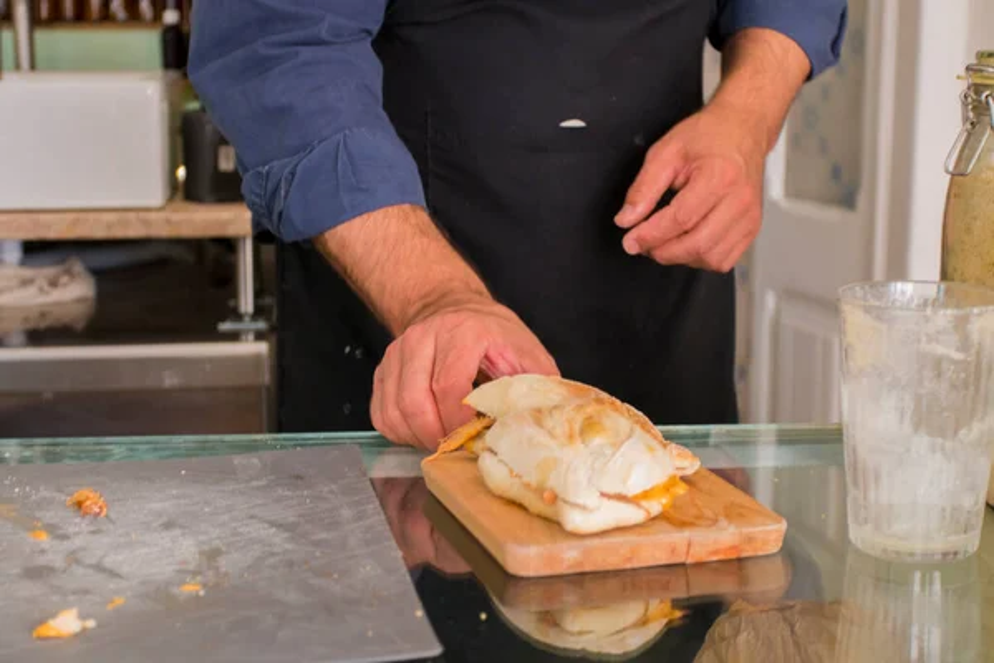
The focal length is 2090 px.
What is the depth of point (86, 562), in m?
1.22
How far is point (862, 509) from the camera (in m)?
1.28
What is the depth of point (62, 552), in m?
1.24
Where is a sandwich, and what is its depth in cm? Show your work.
Pixel: (572, 454)
Edge pixels: (469, 421), (685, 491)
Size in the image = sqrt((685 - 469)^2 + (491 - 421)^2) = 227 px
Actual size: about 13.8 cm
Depth = focal length * actual size / size in the image = 2090 * 13.8 / 227 = 127.1 cm
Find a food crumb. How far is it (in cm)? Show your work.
Pixel: (63, 625)
Edge pixels: (32, 633), (95, 620)
Size in the image = sqrt((95 - 32)^2 + (633 - 620)^2) = 64 px
Actual size: about 3.4 cm
Depth = focal length * actual size / size in the image = 2090 * 3.4 / 64 = 111.0 cm
